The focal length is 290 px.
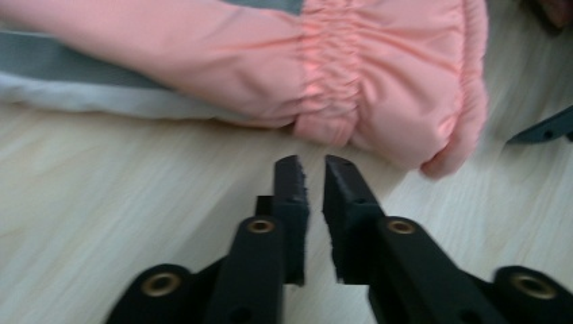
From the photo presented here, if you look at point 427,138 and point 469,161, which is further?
point 469,161

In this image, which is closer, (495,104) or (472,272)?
(472,272)

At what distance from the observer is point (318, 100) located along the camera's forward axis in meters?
0.101

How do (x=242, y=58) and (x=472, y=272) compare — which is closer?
(x=242, y=58)

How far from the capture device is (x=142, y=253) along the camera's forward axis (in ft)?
0.377

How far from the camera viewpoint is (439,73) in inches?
4.03

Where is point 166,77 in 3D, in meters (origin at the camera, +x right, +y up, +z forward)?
(-0.041, 0.029, 0.100)

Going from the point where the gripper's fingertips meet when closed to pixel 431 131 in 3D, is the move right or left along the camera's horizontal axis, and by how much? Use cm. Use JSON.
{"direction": "right", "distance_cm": 4.2}

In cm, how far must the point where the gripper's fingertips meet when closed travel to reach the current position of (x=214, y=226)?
4.4

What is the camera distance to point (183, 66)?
9.6 cm

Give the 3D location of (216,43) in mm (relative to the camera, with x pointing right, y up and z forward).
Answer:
(-23, 38, 94)

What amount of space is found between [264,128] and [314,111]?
38 mm

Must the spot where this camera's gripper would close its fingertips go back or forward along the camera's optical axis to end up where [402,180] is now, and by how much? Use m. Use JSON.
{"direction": "forward", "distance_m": 0.022}

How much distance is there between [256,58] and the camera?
0.095 metres

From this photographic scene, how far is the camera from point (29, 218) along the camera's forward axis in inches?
4.49

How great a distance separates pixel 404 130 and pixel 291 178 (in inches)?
1.89

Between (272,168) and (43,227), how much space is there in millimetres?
93

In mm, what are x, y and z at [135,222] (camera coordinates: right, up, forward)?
(-61, -24, 118)

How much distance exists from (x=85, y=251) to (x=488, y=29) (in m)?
0.233

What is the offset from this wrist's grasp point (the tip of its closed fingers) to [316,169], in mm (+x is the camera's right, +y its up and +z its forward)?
(4, 4, 18)

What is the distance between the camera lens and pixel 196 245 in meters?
0.118

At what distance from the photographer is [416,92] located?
10.2cm

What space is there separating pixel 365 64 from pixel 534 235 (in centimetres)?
11.4

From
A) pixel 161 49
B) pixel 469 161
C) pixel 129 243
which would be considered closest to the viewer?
pixel 161 49

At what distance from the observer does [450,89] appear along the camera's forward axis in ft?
0.335

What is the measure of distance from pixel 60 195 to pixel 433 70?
5.94 inches

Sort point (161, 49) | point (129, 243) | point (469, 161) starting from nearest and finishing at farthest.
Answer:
1. point (161, 49)
2. point (129, 243)
3. point (469, 161)
